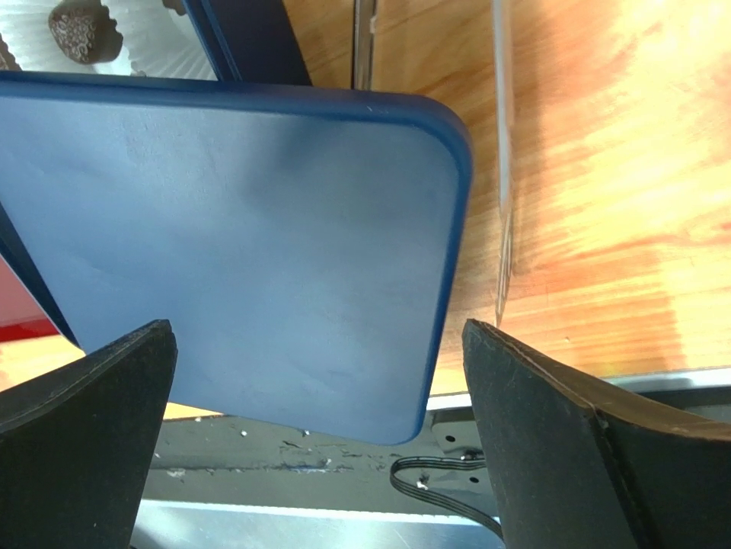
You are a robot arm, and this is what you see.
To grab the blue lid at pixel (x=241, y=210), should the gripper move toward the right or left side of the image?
left
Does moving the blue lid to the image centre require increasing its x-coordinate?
yes
